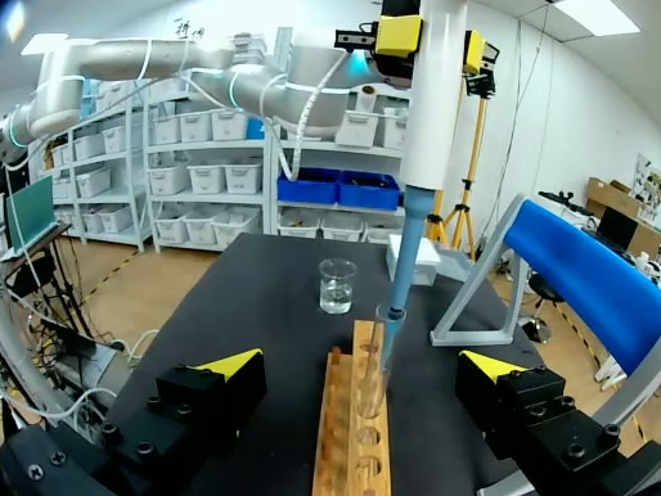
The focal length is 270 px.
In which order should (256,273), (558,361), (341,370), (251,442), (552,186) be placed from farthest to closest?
(552,186) > (558,361) > (256,273) > (341,370) > (251,442)

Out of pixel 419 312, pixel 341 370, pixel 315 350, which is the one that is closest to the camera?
pixel 341 370

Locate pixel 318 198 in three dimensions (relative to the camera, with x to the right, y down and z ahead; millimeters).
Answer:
(-87, -338, 1840)

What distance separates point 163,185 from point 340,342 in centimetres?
216.9

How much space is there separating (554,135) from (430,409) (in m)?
3.00

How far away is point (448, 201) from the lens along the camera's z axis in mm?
2281

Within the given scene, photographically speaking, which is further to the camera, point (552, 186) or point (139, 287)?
point (552, 186)

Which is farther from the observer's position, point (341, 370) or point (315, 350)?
point (315, 350)

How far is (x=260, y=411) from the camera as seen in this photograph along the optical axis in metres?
0.29

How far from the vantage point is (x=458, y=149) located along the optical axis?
2.08m

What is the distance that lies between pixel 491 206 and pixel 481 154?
1.722 ft

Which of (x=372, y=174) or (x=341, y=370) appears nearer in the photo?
(x=341, y=370)

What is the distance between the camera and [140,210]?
2.28 meters

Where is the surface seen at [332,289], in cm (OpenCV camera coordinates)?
(0.3, 7.2, 46.6)

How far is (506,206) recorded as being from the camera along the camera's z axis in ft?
7.45

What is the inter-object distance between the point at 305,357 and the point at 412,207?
1.062 feet

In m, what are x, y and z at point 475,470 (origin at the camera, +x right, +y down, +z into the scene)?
(0.160, 0.262, 0.202)

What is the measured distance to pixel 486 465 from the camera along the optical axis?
8.03 inches

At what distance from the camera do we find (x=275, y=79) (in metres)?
0.39

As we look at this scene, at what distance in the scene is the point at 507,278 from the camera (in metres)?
2.15

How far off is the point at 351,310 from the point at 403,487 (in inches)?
13.04

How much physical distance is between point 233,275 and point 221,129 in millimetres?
1543

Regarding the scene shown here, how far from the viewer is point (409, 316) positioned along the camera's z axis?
0.48 m
